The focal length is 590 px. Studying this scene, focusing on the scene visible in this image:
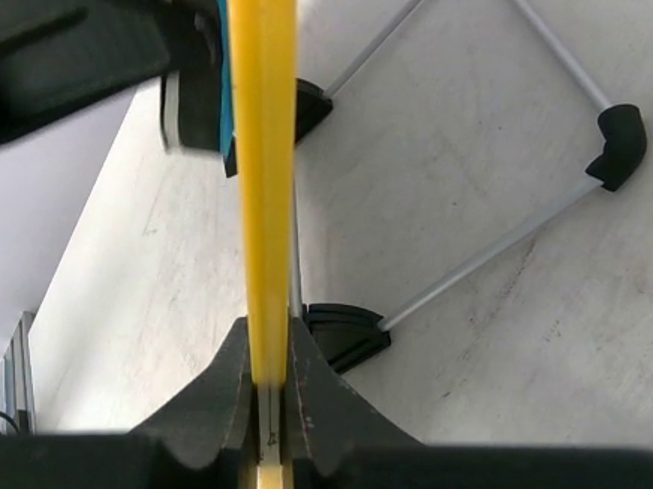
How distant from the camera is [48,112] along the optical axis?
0.16 meters

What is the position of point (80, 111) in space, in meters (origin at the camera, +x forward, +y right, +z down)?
(0.166, -0.072, -0.039)

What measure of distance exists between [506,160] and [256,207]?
0.517ft

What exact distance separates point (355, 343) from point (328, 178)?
0.10 m

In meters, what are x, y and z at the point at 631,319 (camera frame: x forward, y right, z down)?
(0.162, 0.081, 0.020)

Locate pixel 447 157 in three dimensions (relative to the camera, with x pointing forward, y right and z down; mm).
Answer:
(236, 47, -34)

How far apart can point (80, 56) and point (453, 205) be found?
138 millimetres

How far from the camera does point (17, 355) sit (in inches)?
27.42

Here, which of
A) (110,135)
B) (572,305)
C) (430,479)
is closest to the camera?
(430,479)

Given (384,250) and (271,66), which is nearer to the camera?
(271,66)

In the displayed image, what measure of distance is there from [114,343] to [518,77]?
0.38m

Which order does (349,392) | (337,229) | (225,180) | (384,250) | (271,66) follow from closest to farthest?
(271,66), (349,392), (384,250), (337,229), (225,180)

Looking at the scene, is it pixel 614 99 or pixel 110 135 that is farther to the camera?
pixel 110 135

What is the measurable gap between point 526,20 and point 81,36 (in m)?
0.16

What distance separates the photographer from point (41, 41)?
0.15m

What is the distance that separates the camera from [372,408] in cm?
8.9

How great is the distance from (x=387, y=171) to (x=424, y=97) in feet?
0.11

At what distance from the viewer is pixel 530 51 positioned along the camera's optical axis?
22.0 centimetres

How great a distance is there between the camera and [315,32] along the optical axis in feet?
1.20

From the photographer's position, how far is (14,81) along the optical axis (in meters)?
0.16

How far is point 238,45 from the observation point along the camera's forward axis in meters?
0.06

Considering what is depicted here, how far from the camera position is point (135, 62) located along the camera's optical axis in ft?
0.53
